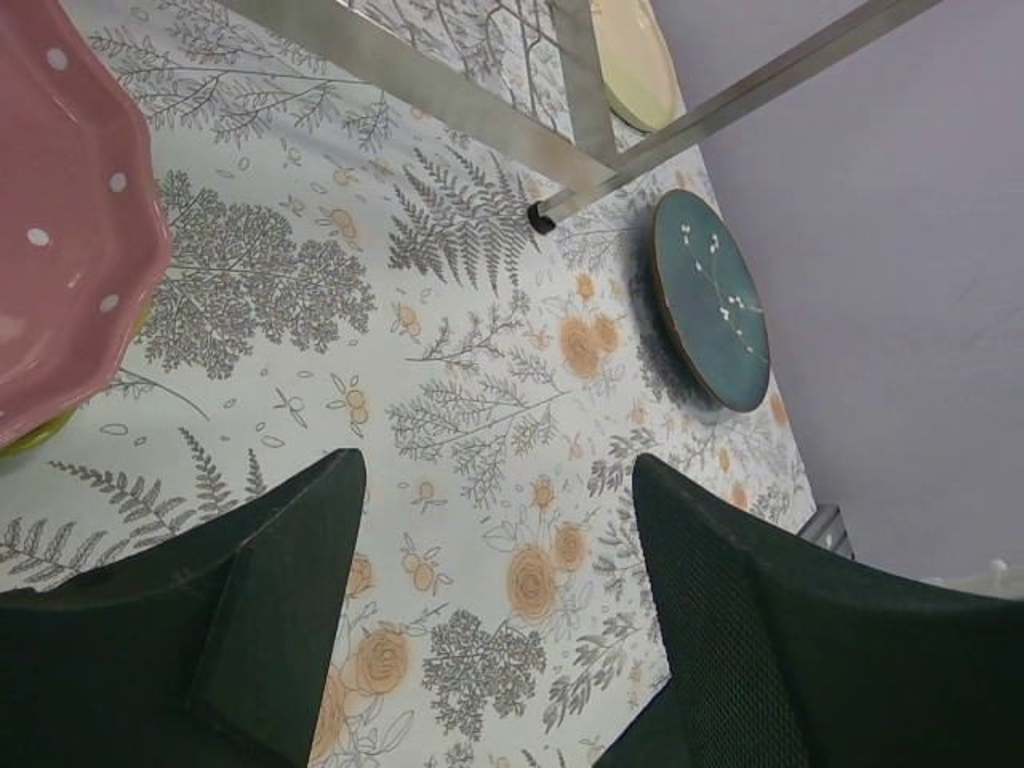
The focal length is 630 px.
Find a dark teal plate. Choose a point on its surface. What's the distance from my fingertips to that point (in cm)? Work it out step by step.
Where the fingertips would meet: pixel (493, 465), depth ≈ 14.9 cm
Dark teal plate: pixel (709, 303), depth ≈ 61.2 cm
Forward = object depth - fingertip depth = 61.2 - 14.9 = 46.3 cm
Right of the fingertips ≈ 20.7 cm
Down from the fingertips ≈ -10.3 cm
Distance = √(forward² + right² + down²) = √(46.3² + 20.7² + (-10.3)²) = 51.8 cm
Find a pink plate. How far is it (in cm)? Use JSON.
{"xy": [84, 228], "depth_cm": 20.6}
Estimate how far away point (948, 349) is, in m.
0.64
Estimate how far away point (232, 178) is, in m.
0.28
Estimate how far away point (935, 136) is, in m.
0.62
